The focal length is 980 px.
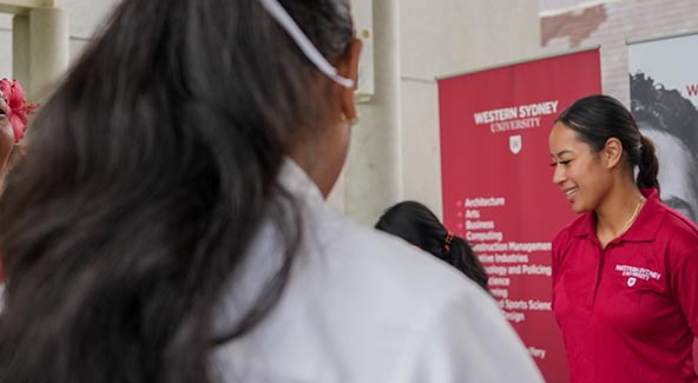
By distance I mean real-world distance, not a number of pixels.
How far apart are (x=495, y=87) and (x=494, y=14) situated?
677cm

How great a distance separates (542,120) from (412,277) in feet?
20.1

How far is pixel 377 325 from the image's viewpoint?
2.56 ft

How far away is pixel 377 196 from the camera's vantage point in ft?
24.9

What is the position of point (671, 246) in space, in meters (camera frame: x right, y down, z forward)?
(1.10, 0.19, 3.29)

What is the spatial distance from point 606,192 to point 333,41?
2799 millimetres

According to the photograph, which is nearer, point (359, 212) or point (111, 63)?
point (111, 63)

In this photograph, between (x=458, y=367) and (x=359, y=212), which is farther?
(x=359, y=212)

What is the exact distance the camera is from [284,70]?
0.91m

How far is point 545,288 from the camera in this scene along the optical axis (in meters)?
6.81

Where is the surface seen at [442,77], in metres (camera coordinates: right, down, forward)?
(0.73, -0.88, 7.68)

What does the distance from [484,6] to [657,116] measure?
7803mm

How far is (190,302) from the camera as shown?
31.3 inches

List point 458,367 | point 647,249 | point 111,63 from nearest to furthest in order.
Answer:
1. point 458,367
2. point 111,63
3. point 647,249

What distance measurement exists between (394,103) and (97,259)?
21.9ft

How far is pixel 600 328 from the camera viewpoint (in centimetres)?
331

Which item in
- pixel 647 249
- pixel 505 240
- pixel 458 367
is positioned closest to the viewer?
pixel 458 367

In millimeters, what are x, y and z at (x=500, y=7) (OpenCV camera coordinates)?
(2110, -2545, 13741)

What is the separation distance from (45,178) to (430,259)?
13.7 inches

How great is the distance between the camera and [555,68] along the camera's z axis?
260 inches

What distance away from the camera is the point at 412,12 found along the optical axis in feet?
41.4

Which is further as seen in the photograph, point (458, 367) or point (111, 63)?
point (111, 63)

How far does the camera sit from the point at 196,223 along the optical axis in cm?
83
